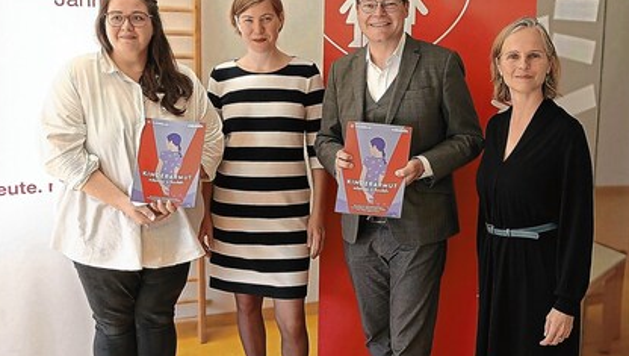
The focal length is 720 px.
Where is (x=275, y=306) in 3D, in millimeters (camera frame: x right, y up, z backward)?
(-155, -522, -2937)

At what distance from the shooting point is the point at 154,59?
101 inches

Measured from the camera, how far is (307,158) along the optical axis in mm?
2988

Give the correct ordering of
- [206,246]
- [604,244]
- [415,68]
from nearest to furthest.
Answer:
[415,68], [206,246], [604,244]

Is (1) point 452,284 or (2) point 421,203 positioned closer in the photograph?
(2) point 421,203

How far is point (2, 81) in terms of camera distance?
2936mm

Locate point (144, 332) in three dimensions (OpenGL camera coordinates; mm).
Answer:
(-635, -579, -2752)

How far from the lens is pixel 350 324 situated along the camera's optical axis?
3187 mm

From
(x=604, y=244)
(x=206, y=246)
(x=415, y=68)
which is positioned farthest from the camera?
(x=604, y=244)

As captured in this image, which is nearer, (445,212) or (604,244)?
(445,212)

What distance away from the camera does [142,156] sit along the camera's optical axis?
2.38m

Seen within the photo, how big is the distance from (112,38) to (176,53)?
1346 millimetres

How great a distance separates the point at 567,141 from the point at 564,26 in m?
1.56

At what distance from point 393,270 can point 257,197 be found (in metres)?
0.59

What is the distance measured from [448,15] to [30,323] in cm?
216

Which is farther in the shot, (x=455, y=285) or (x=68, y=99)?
(x=455, y=285)

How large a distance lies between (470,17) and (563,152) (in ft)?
3.18

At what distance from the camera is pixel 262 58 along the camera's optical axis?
2716mm

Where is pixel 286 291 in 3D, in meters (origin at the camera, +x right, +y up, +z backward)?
(-0.11, -0.44, -2.82)

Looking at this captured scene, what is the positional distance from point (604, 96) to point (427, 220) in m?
1.37

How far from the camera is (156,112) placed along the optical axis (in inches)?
100

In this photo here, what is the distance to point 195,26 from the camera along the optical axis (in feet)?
12.1

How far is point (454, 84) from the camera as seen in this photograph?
2.45 meters
